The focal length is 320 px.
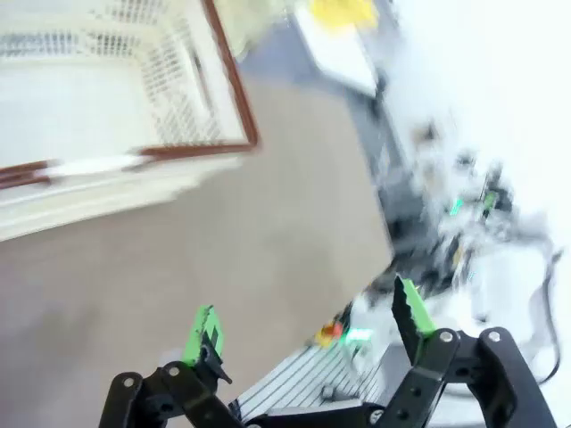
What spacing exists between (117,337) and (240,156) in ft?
0.928

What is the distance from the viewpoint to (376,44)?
428.0 centimetres

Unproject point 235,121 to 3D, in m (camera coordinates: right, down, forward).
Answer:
(-0.064, -0.123, 0.356)

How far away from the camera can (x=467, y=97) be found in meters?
3.750

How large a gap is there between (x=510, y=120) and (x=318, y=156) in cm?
406.0

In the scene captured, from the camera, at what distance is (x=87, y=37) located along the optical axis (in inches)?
13.02

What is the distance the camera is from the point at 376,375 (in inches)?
44.28

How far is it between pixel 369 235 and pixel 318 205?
0.289m

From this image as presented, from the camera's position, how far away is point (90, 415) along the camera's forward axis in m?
0.301

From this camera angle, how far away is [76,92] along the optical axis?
37.0 centimetres

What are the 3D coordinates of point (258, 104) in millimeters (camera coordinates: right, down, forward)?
(-77, -286, 708)

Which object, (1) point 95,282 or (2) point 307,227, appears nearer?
(1) point 95,282

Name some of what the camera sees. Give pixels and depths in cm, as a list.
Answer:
- basket (134, 89): 45.4 cm

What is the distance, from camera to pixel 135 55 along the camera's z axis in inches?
17.17

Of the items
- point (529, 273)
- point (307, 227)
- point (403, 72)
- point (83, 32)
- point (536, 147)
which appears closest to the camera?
point (83, 32)

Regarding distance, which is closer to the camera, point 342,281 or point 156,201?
point 156,201

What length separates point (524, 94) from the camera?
321.0cm

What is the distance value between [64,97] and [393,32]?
4957 millimetres
